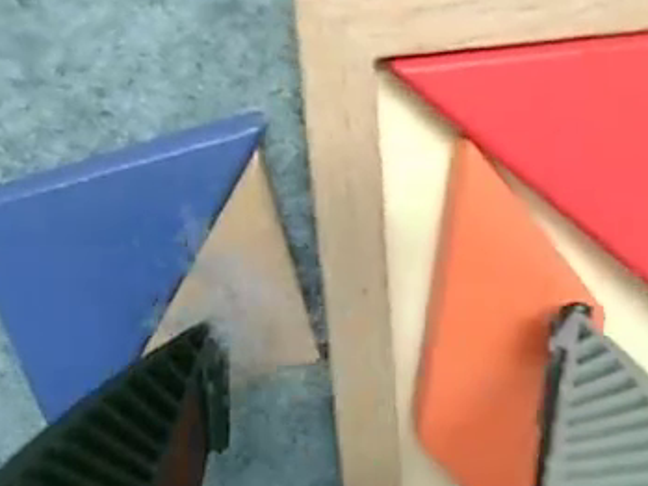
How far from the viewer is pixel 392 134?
123 millimetres

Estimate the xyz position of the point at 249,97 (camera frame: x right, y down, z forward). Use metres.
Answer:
(-0.011, -0.022, 0.124)

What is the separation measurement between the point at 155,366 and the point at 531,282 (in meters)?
0.06

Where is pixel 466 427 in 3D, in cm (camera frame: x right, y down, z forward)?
(2.3, 3.0, 14.0)

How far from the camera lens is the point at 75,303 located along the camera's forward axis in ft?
0.41

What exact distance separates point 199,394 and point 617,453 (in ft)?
0.18

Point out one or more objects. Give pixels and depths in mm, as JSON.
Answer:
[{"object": "small tan triangle", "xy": [249, 282], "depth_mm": 125}, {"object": "dark blue triangle", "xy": [93, 255], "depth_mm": 122}]

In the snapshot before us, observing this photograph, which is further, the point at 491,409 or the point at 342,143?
the point at 491,409

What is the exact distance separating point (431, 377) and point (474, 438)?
0.045 ft

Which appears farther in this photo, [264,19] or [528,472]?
[528,472]

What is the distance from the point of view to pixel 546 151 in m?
0.12

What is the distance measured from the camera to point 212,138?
118 mm

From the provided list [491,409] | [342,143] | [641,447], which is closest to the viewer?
[641,447]

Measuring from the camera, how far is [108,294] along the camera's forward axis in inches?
4.87

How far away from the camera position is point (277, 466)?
14.7 cm

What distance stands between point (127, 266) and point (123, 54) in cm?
3.1

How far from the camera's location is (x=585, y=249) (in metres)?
0.13

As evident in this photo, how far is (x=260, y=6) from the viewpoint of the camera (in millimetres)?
119
